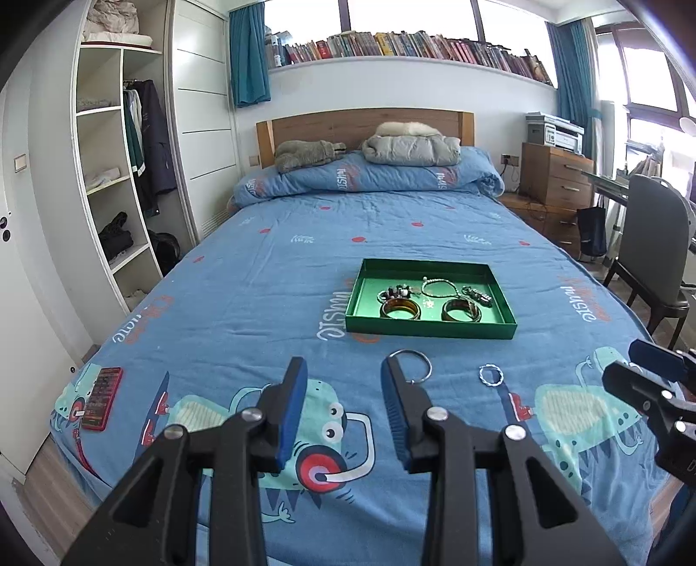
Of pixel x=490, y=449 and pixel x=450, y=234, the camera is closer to pixel x=490, y=449.
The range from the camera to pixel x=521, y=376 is 33.3 centimetres.
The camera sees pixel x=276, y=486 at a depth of 25.1 centimetres.
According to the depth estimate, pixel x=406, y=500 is 22.4 centimetres from the camera.
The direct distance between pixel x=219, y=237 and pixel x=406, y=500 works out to 107.5 centimetres.
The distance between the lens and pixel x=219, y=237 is 100.1 centimetres.
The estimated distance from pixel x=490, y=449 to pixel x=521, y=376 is 36.3 centimetres.
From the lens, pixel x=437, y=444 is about 6.8 centimetres away.
